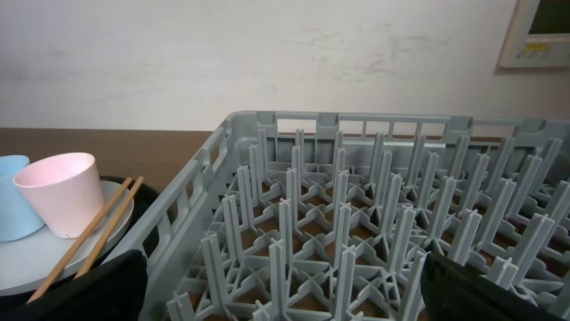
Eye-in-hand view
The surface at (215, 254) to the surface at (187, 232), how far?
About 66mm.
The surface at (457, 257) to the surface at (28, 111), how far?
About 896mm.
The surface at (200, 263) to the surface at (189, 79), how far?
About 425mm.
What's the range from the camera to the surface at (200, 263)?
About 298mm.
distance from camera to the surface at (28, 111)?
About 682mm.
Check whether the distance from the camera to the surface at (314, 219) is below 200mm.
No.
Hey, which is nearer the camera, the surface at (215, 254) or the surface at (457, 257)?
The surface at (215, 254).
